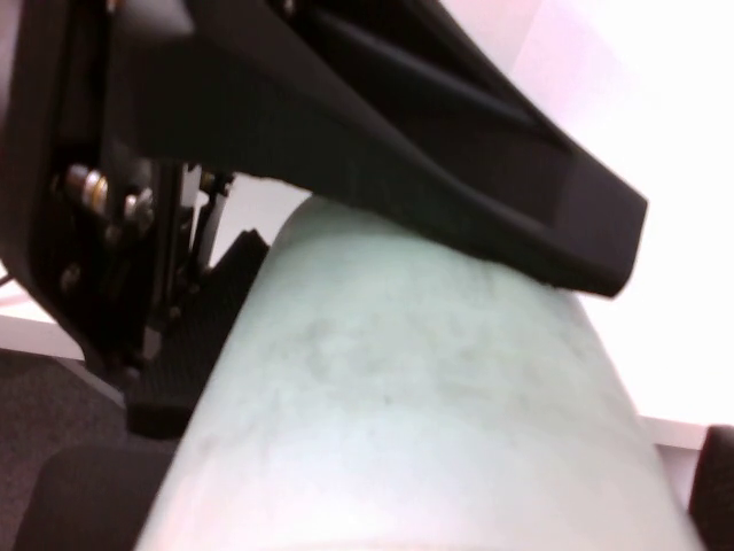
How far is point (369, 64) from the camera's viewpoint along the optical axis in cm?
11.7

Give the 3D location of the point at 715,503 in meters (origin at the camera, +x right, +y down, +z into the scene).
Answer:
(0.056, 0.035, 0.110)

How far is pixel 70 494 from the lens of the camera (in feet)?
1.614

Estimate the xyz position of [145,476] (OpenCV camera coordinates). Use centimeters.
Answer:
(-15.5, 14.2, 50.9)

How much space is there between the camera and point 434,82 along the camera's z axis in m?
0.118

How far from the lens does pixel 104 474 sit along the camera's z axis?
50.7cm

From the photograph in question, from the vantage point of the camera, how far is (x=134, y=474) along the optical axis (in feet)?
1.673

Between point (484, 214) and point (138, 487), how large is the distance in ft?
1.509

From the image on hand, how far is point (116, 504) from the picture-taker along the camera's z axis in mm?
486

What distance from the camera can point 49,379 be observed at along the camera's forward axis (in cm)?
157.8

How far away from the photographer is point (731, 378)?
0.695 meters

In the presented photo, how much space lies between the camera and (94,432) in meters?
1.544

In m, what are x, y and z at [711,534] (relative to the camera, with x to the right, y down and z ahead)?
(0.056, 0.040, 0.110)
